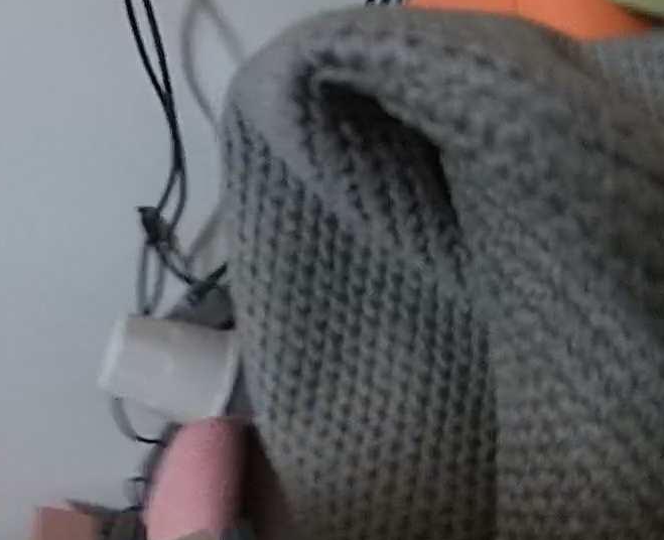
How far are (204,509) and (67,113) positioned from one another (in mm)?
218

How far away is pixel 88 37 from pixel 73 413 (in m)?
0.33

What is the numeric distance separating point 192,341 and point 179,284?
0.06 meters

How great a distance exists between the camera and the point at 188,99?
0.38 m

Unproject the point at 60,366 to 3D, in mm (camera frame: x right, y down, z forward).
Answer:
(-197, 69, 520)

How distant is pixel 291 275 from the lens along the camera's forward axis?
0.415ft

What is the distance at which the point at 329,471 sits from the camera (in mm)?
128

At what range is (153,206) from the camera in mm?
424

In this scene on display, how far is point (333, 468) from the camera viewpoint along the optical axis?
0.420 ft

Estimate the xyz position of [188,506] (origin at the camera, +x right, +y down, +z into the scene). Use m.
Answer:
(-0.062, 0.105, 0.318)

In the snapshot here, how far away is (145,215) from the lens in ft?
1.38

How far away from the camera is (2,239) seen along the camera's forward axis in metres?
0.43

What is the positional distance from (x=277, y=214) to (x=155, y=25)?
0.26 metres

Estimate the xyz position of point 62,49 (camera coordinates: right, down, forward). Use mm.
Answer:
(-130, -114, 350)

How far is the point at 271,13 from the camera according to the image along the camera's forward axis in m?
0.34

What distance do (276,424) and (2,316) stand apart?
40.9 centimetres

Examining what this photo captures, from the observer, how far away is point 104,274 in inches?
18.05
